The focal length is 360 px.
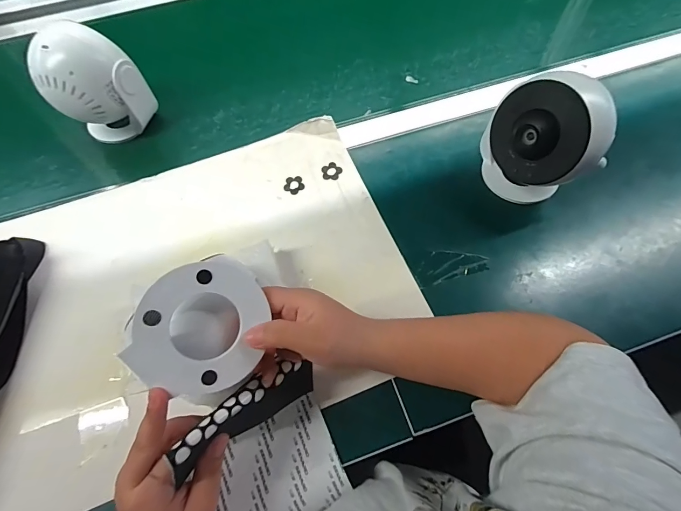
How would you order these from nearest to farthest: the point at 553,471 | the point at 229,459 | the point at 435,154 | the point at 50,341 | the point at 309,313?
the point at 553,471
the point at 309,313
the point at 229,459
the point at 50,341
the point at 435,154

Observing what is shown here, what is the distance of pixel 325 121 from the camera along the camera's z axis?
19.15 inches

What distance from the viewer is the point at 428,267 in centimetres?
41.0

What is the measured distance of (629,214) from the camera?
43.5 centimetres

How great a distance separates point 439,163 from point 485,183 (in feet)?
0.208

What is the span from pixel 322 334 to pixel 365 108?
371mm

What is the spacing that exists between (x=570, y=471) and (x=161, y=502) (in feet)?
0.852

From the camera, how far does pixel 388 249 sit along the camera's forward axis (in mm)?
418

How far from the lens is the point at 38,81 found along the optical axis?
425mm

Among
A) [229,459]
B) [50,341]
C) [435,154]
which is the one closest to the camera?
[229,459]

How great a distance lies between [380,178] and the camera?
46.4cm

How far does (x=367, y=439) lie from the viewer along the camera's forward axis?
0.334m

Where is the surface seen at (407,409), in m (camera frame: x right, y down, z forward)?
(0.064, 0.149, 0.345)

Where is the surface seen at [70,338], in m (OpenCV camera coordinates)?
(-0.296, 0.091, 0.392)

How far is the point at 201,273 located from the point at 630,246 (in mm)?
470

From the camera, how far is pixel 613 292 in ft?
1.306

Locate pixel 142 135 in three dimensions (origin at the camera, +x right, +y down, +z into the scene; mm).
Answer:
(-279, -170, 506)

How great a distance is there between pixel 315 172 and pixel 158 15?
19.81 inches

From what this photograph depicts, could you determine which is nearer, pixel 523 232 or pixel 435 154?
pixel 523 232

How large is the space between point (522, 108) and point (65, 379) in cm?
57.0

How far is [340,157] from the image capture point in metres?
0.476

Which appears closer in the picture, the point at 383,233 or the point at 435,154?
the point at 383,233
